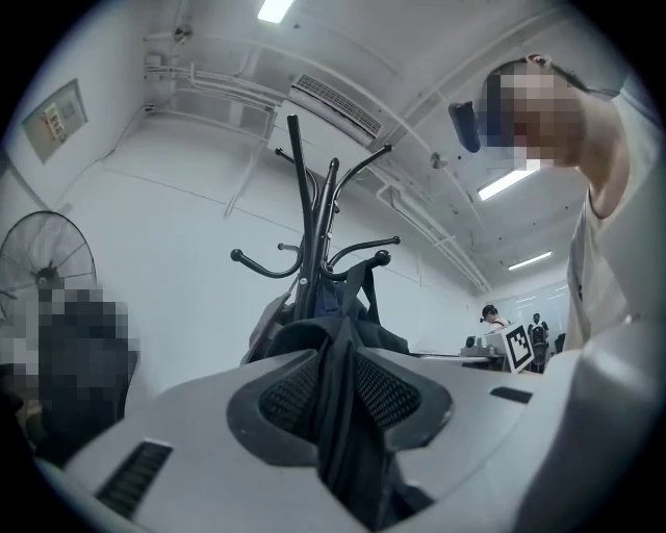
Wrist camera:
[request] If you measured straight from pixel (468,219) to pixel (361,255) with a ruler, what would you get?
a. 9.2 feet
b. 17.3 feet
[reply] a. 9.2 feet
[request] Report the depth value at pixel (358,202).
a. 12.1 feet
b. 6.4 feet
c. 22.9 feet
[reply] b. 6.4 feet
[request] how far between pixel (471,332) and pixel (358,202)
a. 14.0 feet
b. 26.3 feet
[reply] a. 14.0 feet
